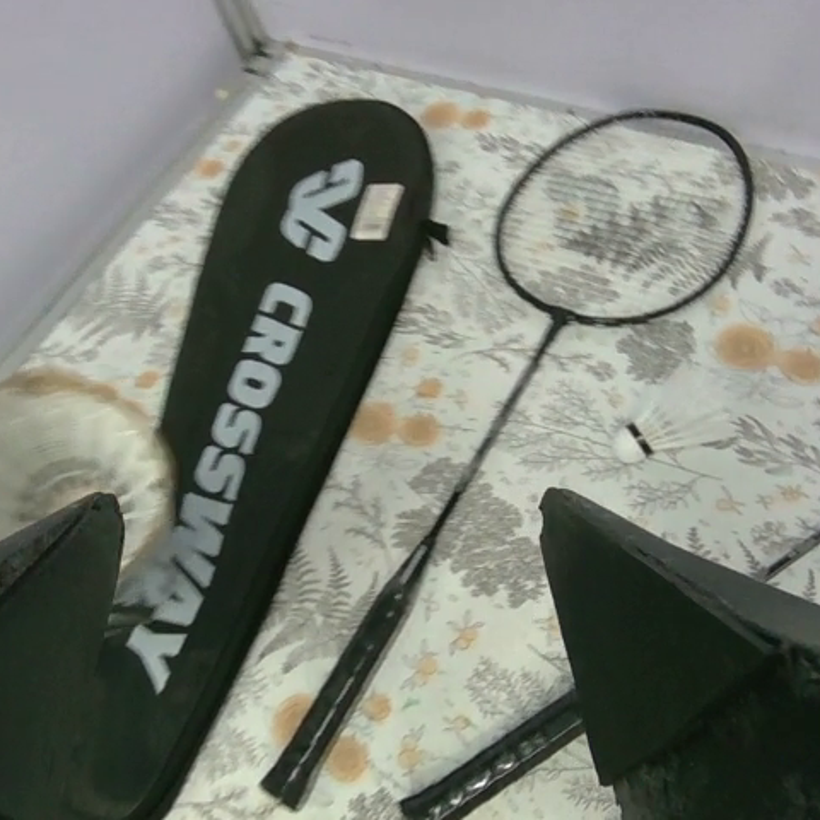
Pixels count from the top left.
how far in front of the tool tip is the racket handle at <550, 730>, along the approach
~6.1 cm

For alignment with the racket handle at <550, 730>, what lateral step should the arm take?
right 13.5 cm

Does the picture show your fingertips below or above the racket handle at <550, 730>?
above

